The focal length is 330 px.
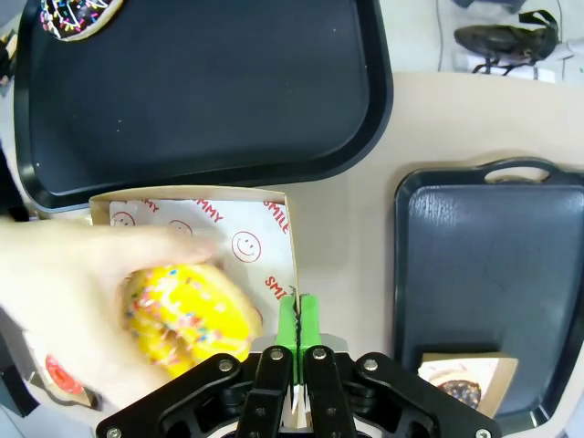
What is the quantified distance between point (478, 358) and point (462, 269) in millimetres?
114

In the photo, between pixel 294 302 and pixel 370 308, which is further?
pixel 370 308

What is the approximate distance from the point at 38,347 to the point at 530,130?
81.8 cm

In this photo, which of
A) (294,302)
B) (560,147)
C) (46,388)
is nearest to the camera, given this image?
(294,302)

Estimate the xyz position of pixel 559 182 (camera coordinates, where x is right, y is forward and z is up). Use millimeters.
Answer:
(304, 289, 51)

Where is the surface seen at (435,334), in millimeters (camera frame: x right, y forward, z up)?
(170, 356, -128)

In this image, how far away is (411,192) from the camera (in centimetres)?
32.3

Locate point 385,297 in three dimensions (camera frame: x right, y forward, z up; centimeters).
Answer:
(10.5, 36.2, -8.1)

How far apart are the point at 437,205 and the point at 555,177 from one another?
0.489 feet

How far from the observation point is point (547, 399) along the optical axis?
0.35 meters

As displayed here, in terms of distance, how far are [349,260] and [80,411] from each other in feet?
2.14

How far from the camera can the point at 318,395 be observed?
86mm

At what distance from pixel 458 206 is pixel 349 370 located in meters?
0.28

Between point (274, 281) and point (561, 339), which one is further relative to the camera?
point (561, 339)

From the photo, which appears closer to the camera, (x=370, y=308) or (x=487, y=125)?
(x=487, y=125)

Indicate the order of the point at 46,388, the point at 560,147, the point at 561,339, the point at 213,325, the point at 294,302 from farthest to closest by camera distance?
the point at 46,388
the point at 561,339
the point at 560,147
the point at 213,325
the point at 294,302

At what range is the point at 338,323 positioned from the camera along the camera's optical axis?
0.38 m

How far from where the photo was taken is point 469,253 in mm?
329

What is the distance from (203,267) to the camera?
170 millimetres

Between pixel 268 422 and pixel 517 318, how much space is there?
1.291 ft

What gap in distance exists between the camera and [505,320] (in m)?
0.34

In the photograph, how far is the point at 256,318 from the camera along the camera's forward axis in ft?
0.58

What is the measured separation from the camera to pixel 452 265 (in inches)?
13.20
